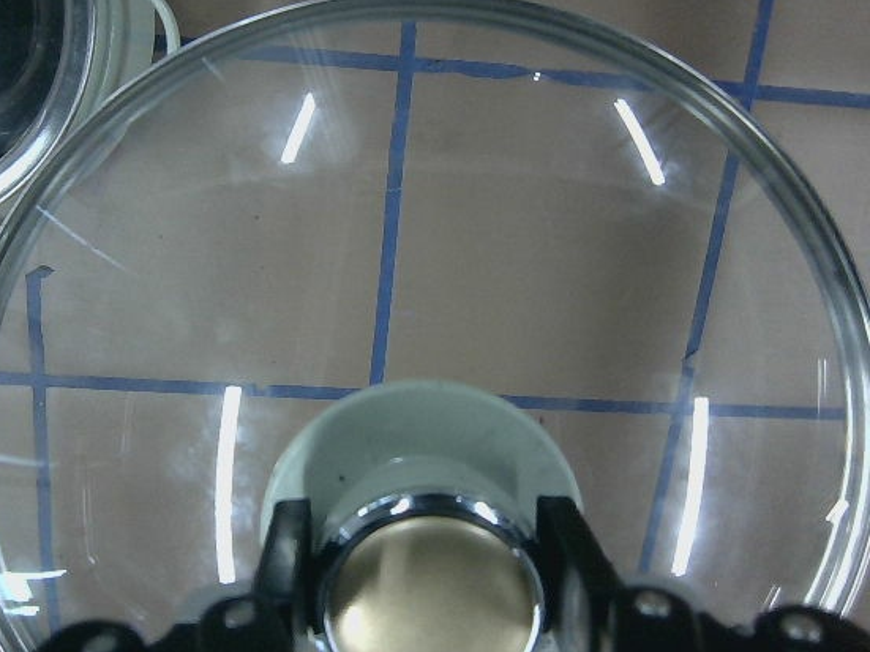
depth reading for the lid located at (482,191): 50.4cm
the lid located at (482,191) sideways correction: 6.5cm to the right
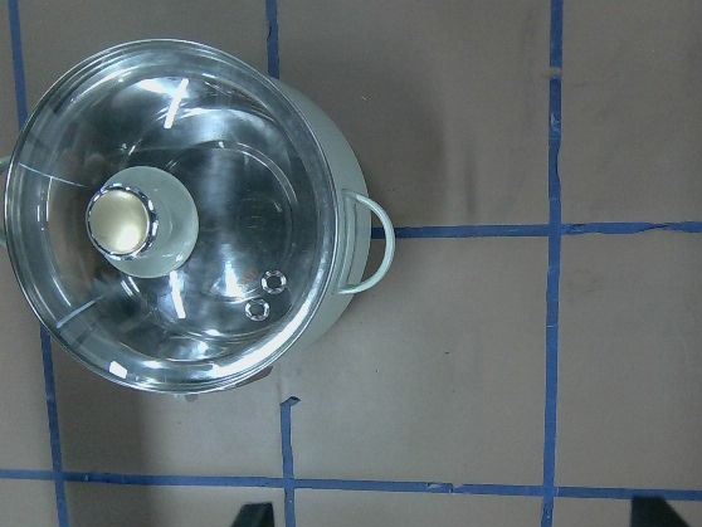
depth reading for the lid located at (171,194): 36.4cm
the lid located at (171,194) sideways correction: 15.8cm to the left
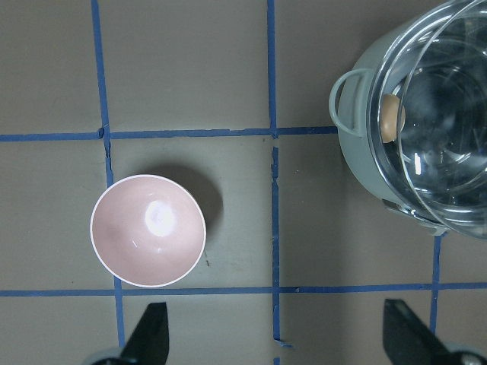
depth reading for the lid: 46.6cm
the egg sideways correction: 15.7cm to the right
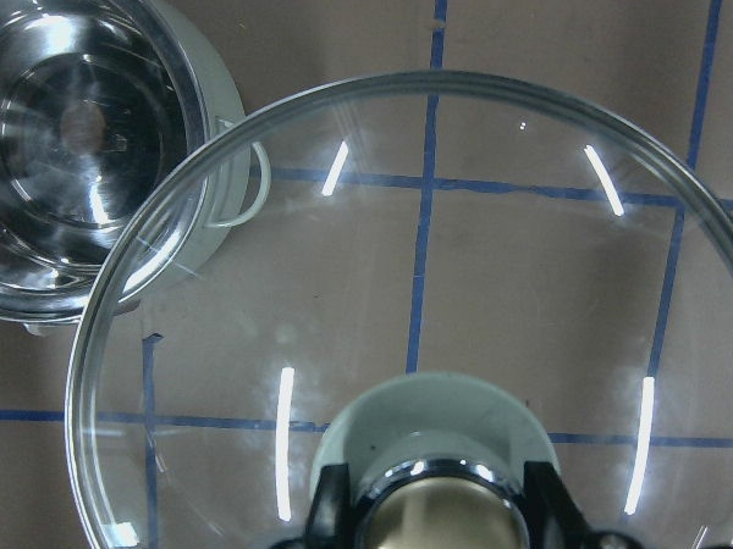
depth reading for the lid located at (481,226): 51.6cm
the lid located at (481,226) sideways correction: 6.7cm to the right
